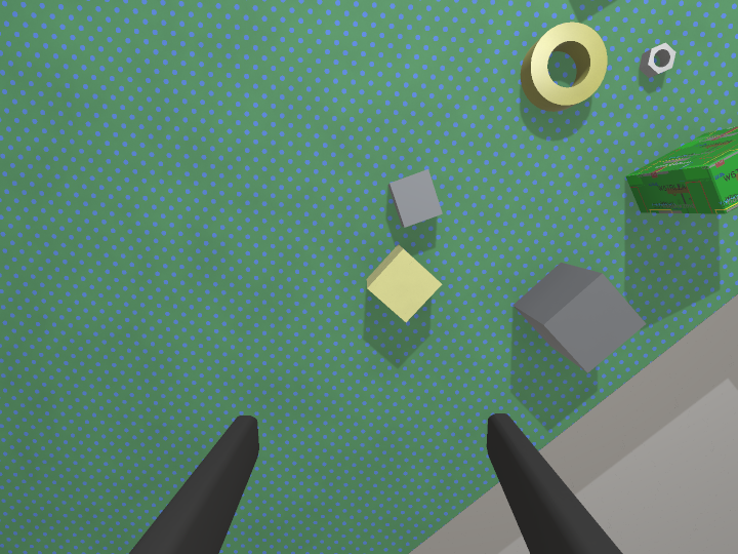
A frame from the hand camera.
the nut @ 663,56 observed depth	12 inches
distance from camera to the block @ 415,198	12 inches
nearer to lens (the box @ 691,176 / point 171,304)	the box @ 691,176
